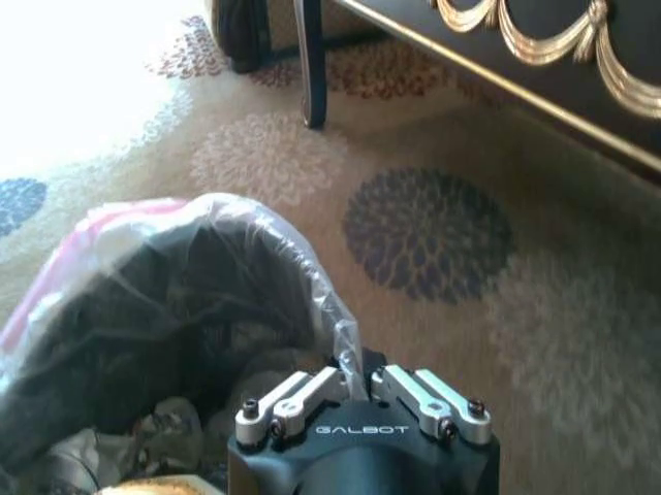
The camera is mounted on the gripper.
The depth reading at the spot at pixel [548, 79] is 32.1 centimetres.
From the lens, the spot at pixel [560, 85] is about 31.2 centimetres away.
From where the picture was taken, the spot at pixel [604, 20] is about 26.7 centimetres away.
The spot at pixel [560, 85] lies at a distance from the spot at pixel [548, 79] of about 1.2 centimetres.
